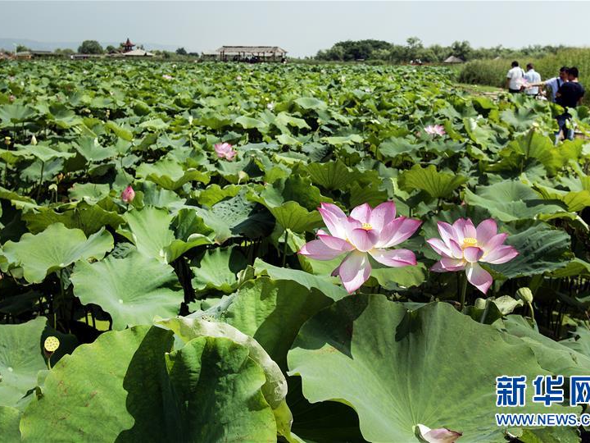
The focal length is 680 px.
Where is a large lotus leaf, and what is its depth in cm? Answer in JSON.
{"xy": [254, 354], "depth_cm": 110.9}
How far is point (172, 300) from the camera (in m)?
1.46
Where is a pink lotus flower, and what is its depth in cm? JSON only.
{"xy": [362, 240], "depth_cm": 122.2}
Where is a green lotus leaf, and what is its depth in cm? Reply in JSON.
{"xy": [129, 289], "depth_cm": 149.8}
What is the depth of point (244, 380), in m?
1.09
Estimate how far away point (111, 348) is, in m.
1.13
